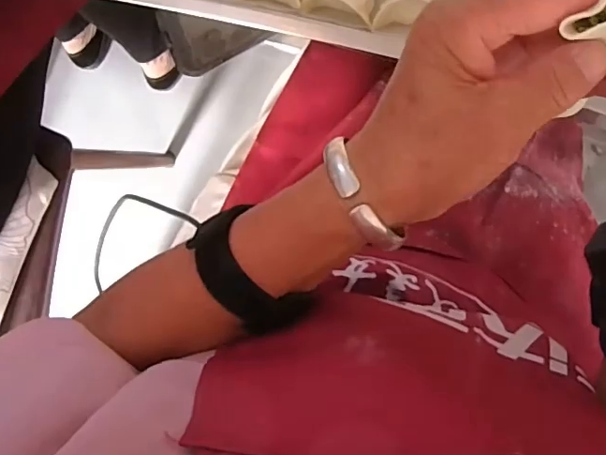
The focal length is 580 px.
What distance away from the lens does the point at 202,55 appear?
897mm

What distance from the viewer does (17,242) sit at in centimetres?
64.0

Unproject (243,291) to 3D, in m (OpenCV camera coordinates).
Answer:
(-0.028, 0.029, 0.263)

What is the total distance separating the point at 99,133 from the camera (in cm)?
108.1

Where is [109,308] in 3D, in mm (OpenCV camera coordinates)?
(-100, 43, 284)

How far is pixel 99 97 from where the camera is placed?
106.3 cm

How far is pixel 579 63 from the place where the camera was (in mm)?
195

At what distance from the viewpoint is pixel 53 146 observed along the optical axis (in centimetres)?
65.1

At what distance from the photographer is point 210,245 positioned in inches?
10.31

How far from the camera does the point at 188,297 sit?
0.855 ft

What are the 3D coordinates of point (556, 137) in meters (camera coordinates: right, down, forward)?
(0.217, -0.075, 0.457)

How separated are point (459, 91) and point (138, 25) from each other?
0.833m

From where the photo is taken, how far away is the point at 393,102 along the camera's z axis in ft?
0.689
